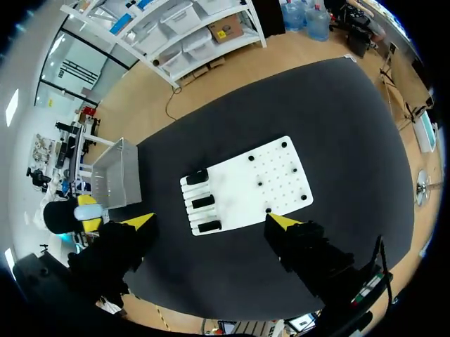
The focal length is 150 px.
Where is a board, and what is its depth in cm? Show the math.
Position in the image: (231, 187)
Edges: (232, 157), (255, 223)
Size in pixels = sqrt((255 - 232)^2 + (223 - 157)^2) = 70 px
Actual size ≈ 15.8 cm
Distance = focal length * actual size / size in pixels = 150 * 15.8 / 70 = 33.9 cm
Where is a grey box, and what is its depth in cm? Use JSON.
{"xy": [116, 175], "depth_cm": 56.9}
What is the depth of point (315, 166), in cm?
27.0
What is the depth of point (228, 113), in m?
0.379
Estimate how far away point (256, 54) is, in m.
1.232
